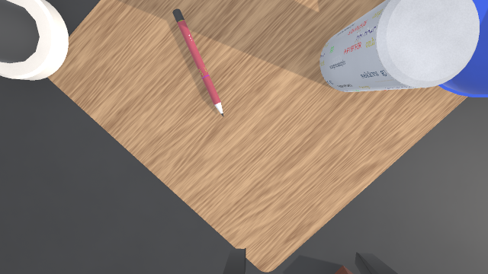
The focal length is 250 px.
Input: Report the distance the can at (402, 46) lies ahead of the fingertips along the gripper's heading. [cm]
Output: 5.0
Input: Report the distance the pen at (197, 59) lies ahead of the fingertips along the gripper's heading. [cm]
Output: 15.9
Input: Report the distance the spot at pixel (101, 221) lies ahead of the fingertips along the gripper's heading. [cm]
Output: 15.9
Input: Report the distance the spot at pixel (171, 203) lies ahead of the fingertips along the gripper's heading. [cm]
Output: 16.2
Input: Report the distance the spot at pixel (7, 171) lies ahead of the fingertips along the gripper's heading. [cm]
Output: 15.8
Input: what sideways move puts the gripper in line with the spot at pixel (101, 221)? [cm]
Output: 20.5 left
